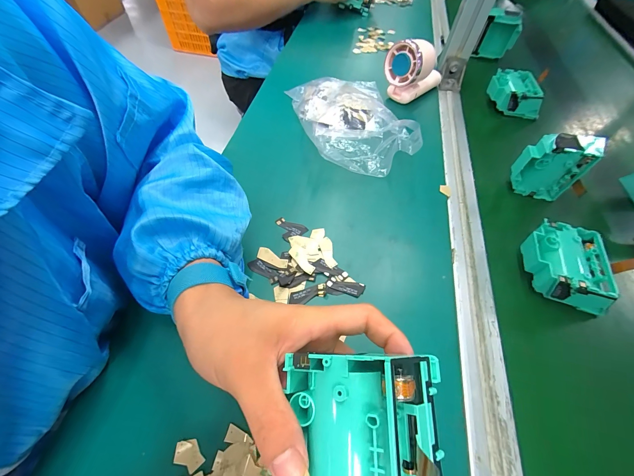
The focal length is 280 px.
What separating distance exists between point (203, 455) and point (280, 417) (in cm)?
11.9

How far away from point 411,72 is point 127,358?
0.485 metres

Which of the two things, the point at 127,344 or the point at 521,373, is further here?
the point at 521,373

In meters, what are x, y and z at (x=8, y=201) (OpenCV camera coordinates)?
(-0.129, -0.015, 0.117)

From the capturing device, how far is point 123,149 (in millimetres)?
198

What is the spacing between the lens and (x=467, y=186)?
361 mm

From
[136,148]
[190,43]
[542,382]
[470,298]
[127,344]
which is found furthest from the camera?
[190,43]

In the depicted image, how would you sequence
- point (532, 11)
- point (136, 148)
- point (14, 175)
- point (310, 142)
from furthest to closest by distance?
1. point (532, 11)
2. point (310, 142)
3. point (136, 148)
4. point (14, 175)

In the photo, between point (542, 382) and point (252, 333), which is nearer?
point (252, 333)

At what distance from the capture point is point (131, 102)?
0.201 meters

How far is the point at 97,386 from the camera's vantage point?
0.223m

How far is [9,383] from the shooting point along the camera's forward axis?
0.497 feet

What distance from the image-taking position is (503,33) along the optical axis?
549 mm

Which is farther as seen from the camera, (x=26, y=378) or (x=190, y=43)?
(x=190, y=43)

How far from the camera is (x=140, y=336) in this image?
243mm

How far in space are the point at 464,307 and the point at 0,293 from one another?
32.6 centimetres

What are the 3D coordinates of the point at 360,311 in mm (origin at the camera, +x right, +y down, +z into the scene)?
(26, 44, 170)

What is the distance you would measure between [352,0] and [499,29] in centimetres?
31.2

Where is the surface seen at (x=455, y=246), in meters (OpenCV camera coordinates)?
(0.153, 0.009, 0.310)

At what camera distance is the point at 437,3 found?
71.5 centimetres

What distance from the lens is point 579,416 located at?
548 mm

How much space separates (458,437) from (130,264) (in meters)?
0.270

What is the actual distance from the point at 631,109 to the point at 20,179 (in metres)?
0.996
